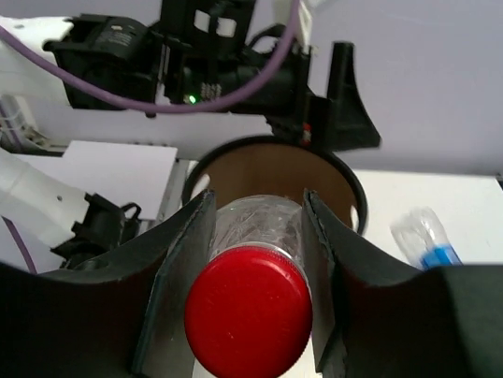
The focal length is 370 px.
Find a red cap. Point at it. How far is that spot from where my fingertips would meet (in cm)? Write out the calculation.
Where the fingertips would meet: pixel (259, 199), depth ≈ 14.9 cm
Red cap: pixel (249, 308), depth ≈ 8.3 cm
Ahead = object depth − fingertip depth = 8.3 − 14.9 = -6.6 cm
Right of the fingertips ≈ 0.0 cm
Down from the fingertips ≈ 1.7 cm
Total distance = √(ahead² + right² + down²) = √((-6.6)² + 0.0² + 1.7²) = 6.8 cm
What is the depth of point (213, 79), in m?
0.308
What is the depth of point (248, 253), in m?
0.086
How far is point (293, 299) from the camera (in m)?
0.083
